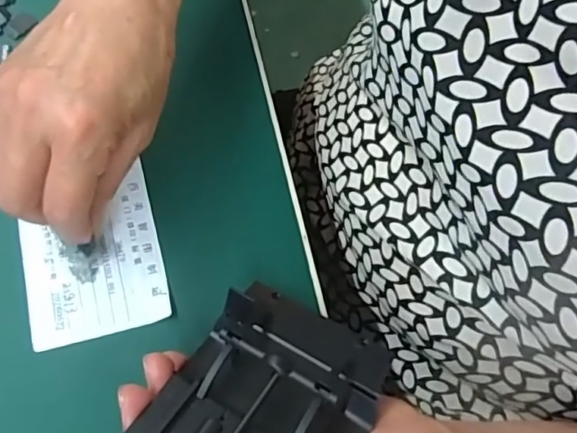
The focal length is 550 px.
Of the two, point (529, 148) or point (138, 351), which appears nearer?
point (529, 148)

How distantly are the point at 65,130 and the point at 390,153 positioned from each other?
6.69 inches

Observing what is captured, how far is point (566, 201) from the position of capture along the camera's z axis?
0.199 m

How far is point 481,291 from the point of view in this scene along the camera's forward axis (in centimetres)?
25.8

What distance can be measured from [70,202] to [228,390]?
0.103m

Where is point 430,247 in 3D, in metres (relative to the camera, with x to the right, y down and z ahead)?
(0.066, 0.014, 0.281)

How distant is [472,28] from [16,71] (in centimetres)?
18.1

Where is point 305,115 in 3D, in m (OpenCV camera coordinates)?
(0.012, -0.078, 0.426)

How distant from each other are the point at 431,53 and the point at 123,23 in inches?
4.95

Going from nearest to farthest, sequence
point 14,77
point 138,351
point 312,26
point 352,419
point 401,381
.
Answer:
point 14,77 < point 352,419 < point 138,351 < point 401,381 < point 312,26

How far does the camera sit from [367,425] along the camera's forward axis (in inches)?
9.50

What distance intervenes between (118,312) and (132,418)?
7.2 cm

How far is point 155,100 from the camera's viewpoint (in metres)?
0.240

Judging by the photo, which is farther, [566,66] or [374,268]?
[374,268]

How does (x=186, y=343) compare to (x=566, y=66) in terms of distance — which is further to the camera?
(x=186, y=343)

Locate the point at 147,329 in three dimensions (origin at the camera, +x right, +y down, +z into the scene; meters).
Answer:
(-0.070, 0.055, 0.271)

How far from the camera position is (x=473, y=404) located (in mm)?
363

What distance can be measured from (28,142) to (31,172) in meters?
0.013

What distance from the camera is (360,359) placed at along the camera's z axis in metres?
0.252

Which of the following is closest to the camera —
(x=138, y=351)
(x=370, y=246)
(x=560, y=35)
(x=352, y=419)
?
(x=560, y=35)

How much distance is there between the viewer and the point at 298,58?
1.206m

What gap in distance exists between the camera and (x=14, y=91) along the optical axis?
211 millimetres

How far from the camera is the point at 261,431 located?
8.60 inches
